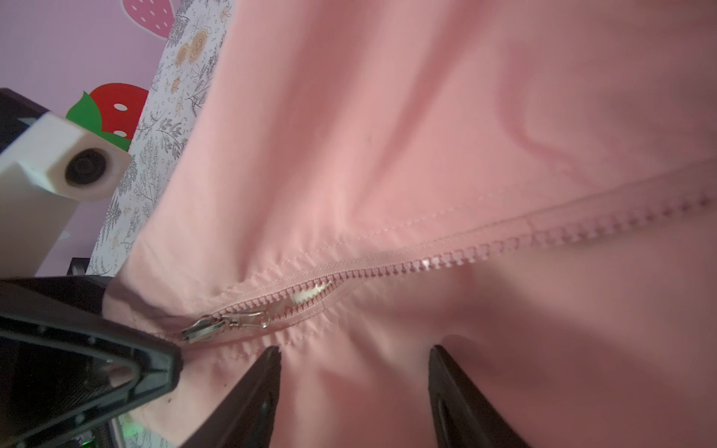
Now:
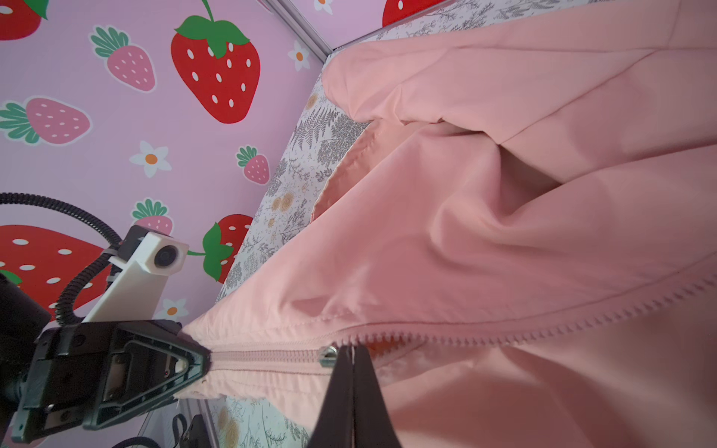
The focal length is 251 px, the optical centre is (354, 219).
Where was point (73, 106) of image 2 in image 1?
out of view
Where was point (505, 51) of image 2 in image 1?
out of view
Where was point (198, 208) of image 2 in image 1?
[39, 59]
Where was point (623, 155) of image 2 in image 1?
out of view
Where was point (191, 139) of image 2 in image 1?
out of view
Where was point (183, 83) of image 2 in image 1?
out of view
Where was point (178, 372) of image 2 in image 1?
moved
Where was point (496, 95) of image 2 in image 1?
out of view
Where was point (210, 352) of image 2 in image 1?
moved
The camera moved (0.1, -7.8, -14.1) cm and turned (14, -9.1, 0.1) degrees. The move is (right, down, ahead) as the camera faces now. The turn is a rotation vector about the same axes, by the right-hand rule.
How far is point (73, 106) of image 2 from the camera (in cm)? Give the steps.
Match in image 1: out of view, so can't triangulate
Depth ≈ 41.2 cm
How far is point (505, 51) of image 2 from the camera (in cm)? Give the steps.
Match in image 1: out of view, so can't triangulate
Depth ≈ 20.9 cm
